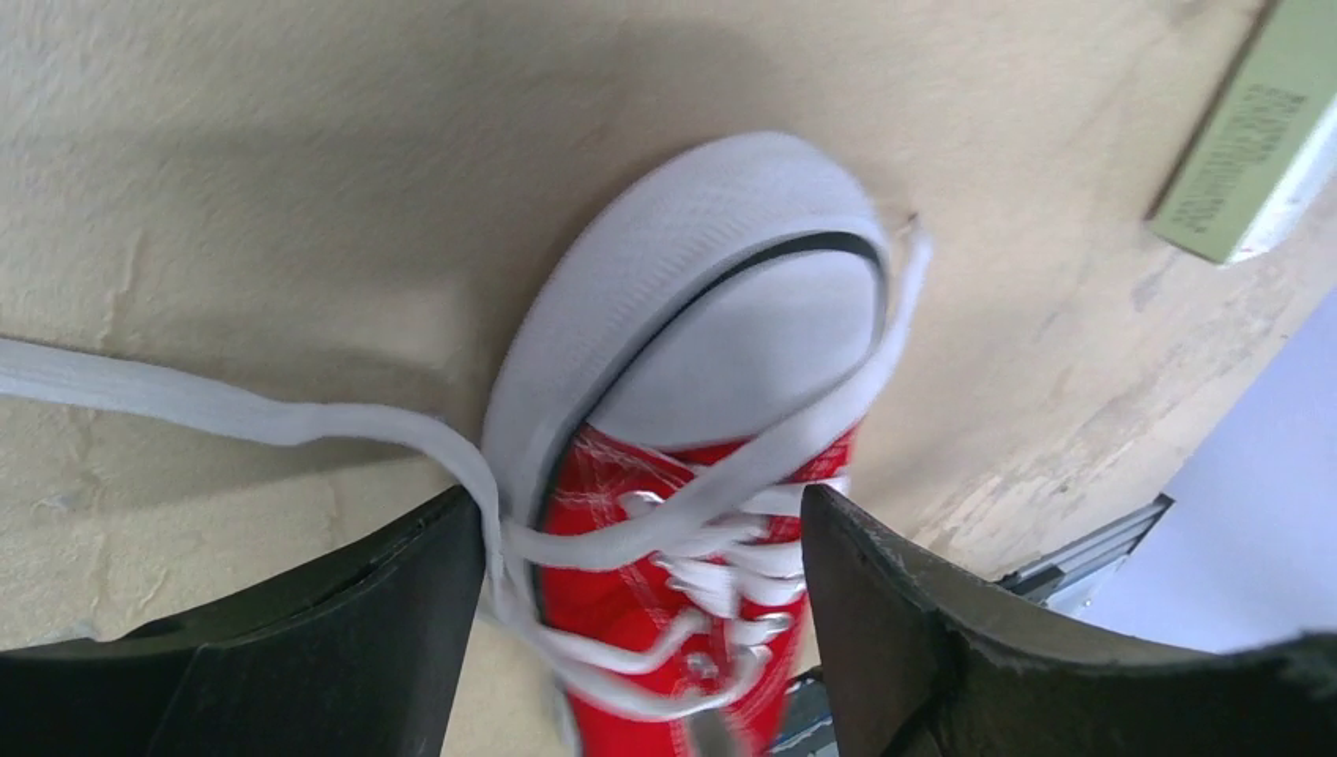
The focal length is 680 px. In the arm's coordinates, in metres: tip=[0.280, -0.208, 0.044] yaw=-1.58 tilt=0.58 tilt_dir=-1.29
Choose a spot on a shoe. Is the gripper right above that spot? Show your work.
Shoe: at (708, 346)
Going straight down, the gripper lands at: (643, 499)
Gap right in the image: about 0.015 m
Gap up in the image: about 0.037 m
Image right, in the arm's axes = (cos(yaw), sin(yaw)) = (cos(-1.58), sin(-1.58)) = (-0.009, -1.000)
Image up, in the arm's axes = (-sin(yaw), cos(yaw)) = (1.000, -0.009)
Move = gap right * image right + gap up * image up = 0.015 * (-0.009, -1.000) + 0.037 * (1.000, -0.009) = (0.037, -0.015) m
Goal = tip + move = (0.280, -0.208) + (0.037, -0.015) = (0.317, -0.223) m
Distance to move = sqrt(0.037^2 + (-0.015)^2) = 0.040 m
Lined up (within 0.02 m)? 0.040 >= 0.02, so no
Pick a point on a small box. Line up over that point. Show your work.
Small box: at (1260, 161)
Going straight down, the gripper lands at: (643, 499)
Gap right in the image: about 0.261 m
Gap up in the image: about 0.024 m
Image right, in the arm's axes = (cos(yaw), sin(yaw)) = (cos(-1.58), sin(-1.58)) = (-0.009, -1.000)
Image up, in the arm's axes = (-sin(yaw), cos(yaw)) = (1.000, -0.009)
Move = gap right * image right + gap up * image up = 0.261 * (-0.009, -1.000) + 0.024 * (1.000, -0.009) = (0.022, -0.261) m
Goal = tip + move = (0.280, -0.208) + (0.022, -0.261) = (0.302, -0.469) m
Distance to move = sqrt(0.022^2 + (-0.261)^2) = 0.262 m
Lined up to begin with (within 0.02 m)? 0.262 >= 0.02, so no
